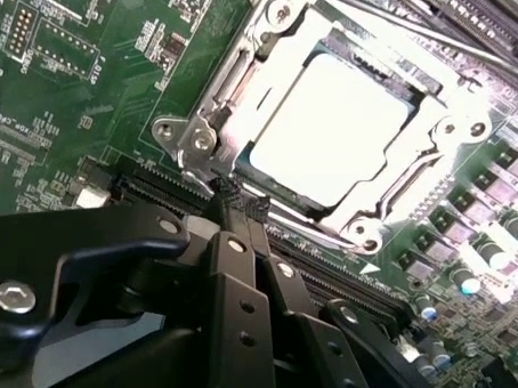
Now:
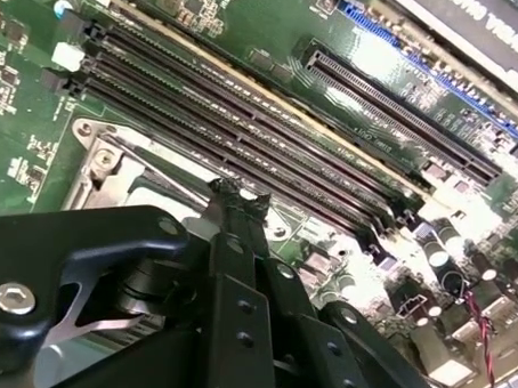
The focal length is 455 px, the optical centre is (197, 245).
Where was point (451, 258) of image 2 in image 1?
out of view
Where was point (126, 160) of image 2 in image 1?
[310, 13]
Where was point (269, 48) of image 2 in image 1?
out of view
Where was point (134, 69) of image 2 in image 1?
out of view
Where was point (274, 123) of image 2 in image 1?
out of view
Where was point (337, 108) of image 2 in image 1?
out of view
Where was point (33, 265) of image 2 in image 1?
on the gripper
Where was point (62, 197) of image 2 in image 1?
[203, 79]
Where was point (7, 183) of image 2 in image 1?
[132, 60]
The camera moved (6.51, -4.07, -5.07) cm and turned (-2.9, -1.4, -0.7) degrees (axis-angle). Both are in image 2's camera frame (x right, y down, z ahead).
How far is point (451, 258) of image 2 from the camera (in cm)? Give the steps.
In image 1: out of view, so can't triangulate
Depth by eye ≈ 20.7 cm
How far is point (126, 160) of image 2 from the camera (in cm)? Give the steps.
In image 1: (310, 13)
Lens distortion: small
Corrected for the turn = (310, 13) rotated by (2.9, 1.4, 0.7) degrees = (328, -17)
Shift in x = 328 − 126 = 202 px
Pixels from centre = 328 − 197 = 131 px
Depth = (focal length × move right − pixels from centre × move ahead) ÷ shift = (455 × 6.51 − 131 × (-5.07)) ÷ 202 = (2962.05 − (-664.17)) ÷ 202 = 3626.22 ÷ 202 = 18.0 cm
